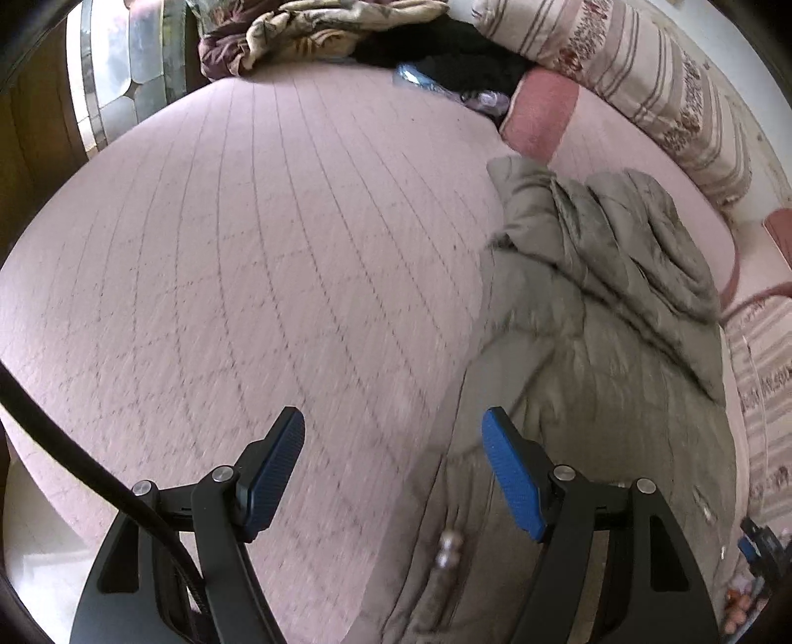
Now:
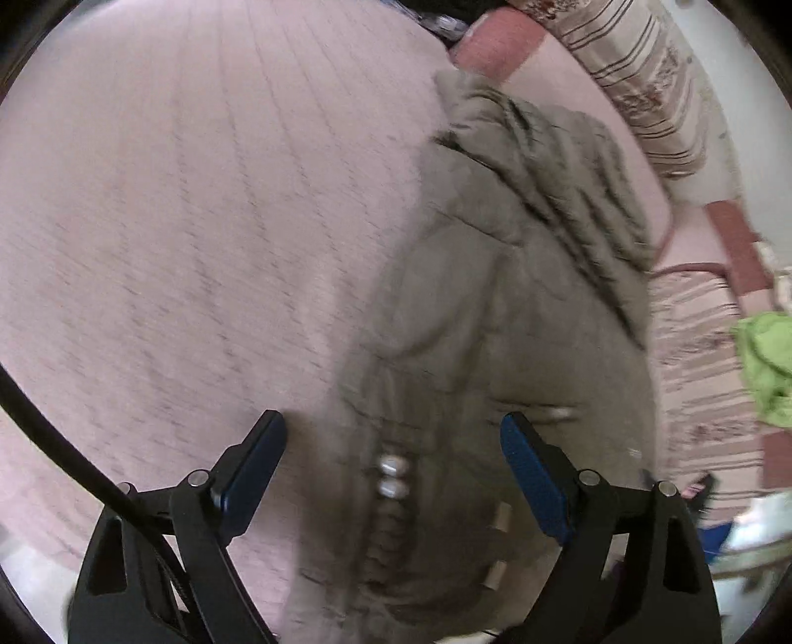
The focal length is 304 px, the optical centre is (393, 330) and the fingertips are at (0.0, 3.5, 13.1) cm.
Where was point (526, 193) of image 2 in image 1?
[581, 280]
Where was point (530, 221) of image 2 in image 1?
[587, 308]
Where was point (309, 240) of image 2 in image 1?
[386, 357]
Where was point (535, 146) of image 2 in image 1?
[582, 233]
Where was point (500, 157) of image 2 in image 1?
[551, 252]
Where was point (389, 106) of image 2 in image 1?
[450, 210]
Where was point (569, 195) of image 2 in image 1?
[621, 273]
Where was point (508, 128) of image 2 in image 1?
[558, 215]
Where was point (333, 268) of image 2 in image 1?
[406, 382]
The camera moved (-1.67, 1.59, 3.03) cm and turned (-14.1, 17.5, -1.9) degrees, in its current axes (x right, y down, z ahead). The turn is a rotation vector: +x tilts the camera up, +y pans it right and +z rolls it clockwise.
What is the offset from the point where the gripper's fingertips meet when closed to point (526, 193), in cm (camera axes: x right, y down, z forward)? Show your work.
In image 1: (581, 280)
Lens distortion: too large to triangulate
Depth ≈ 22.1 cm
Right of the camera ≈ 11.3 cm
Down from the camera ≈ -11.6 cm
Offset = (right, down, depth) − fingertips = (11.3, -11.6, 22.1) − (0.0, 3.5, 13.1) = (11.3, -15.1, 9.0) cm
Would the fingertips close on that exact spot? no
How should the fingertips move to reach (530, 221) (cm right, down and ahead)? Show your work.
In image 1: (587, 308)
Lens distortion: too large to triangulate
Depth ≈ 22.3 cm
Right of the camera ≈ 11.4 cm
Down from the camera ≈ -9.1 cm
Offset = (right, down, depth) − fingertips = (11.4, -9.1, 22.3) − (0.0, 3.5, 13.1) = (11.4, -12.6, 9.2) cm
Would the fingertips close on that exact spot? no
